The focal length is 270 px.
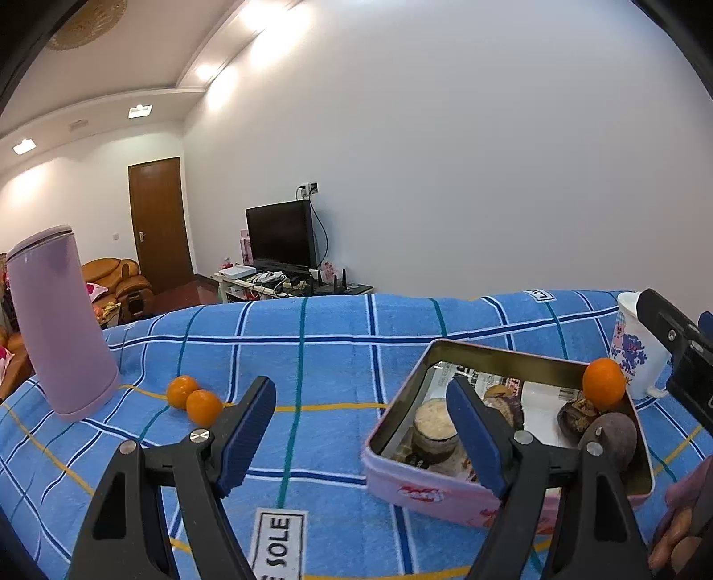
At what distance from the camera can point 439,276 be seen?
1342 mm

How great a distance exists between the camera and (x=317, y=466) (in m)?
0.178

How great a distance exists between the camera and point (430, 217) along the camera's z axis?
49.86 inches

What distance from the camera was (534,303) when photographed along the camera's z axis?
292mm

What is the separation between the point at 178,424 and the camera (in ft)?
0.681

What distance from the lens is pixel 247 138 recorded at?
201.3 cm

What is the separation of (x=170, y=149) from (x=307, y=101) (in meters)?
3.267

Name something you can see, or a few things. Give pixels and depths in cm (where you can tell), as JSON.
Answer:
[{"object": "dark purple fruit", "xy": [613, 435]}, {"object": "pink tin tray", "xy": [450, 493], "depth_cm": 11.8}, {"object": "tall pink tumbler", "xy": [63, 321]}]

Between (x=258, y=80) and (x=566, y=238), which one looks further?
(x=258, y=80)

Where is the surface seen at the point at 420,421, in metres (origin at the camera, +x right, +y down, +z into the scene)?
(0.043, 0.079, 0.175)

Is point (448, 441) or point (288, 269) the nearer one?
point (448, 441)

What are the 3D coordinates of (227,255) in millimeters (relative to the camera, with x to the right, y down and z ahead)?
(-1523, -600, 2903)

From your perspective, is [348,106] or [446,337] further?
[348,106]

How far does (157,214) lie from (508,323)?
4.647 metres

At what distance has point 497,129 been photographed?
2.925 feet

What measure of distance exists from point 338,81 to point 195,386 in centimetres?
180.9

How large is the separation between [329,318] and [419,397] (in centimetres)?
13.1

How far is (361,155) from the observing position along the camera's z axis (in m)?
1.387
